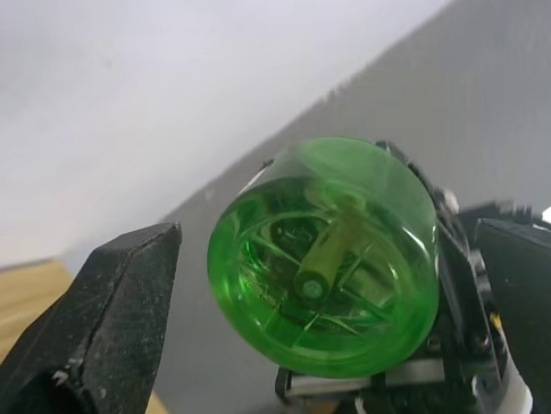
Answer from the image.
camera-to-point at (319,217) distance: 0.086 m
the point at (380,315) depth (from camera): 0.089 m
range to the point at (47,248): 0.532 m
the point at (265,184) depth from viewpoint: 0.089 m
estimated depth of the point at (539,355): 0.077 m
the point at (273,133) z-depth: 0.685 m
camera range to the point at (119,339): 0.070 m
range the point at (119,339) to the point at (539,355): 0.071 m
